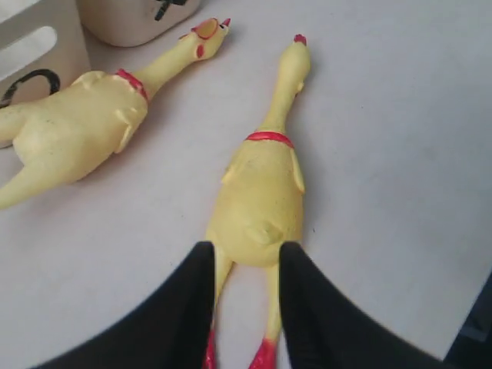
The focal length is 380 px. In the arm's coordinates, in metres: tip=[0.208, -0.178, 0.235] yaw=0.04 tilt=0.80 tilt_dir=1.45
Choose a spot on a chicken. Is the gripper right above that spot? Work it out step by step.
Chicken: pixel (65, 132)
Where the gripper would land: (202, 316)
Offset right in the image ~ -0.126 m
Offset up in the image ~ 0.142 m
Image right, in the arm's axes = (cos(yaw), sin(yaw)) = (cos(0.04), sin(0.04)) = (0.999, 0.040)
Image up, in the arm's axes = (-sin(yaw), cos(yaw)) = (-0.040, 0.999)
Move = offset right * image right + offset up * image up = -0.126 * (0.999, 0.040) + 0.142 * (-0.040, 0.999) = (-0.132, 0.137) m
Target = tip + move = (0.208, -0.178) + (-0.132, 0.137) = (0.076, -0.041) m
Distance to move = sqrt((-0.132)**2 + 0.137**2) = 0.190 m
Lined up (within 0.02 m)? 0.190 >= 0.02, so no
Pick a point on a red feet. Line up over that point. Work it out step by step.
Red feet: pixel (267, 350)
Where the gripper would land: (202, 316)
Offset right in the image ~ 0.055 m
Offset up in the image ~ -0.026 m
Image right, in the arm's axes = (cos(yaw), sin(yaw)) = (cos(0.04), sin(0.04)) = (0.999, 0.040)
Image up, in the arm's axes = (-sin(yaw), cos(yaw)) = (-0.040, 0.999)
Move = offset right * image right + offset up * image up = 0.055 * (0.999, 0.040) + (-0.026) * (-0.040, 0.999) = (0.056, -0.024) m
Target = tip + move = (0.208, -0.178) + (0.056, -0.024) = (0.264, -0.202) m
Distance to move = sqrt(0.056**2 + (-0.024)**2) = 0.061 m
Already lined up (within 0.02 m)? 0.061 >= 0.02, so no
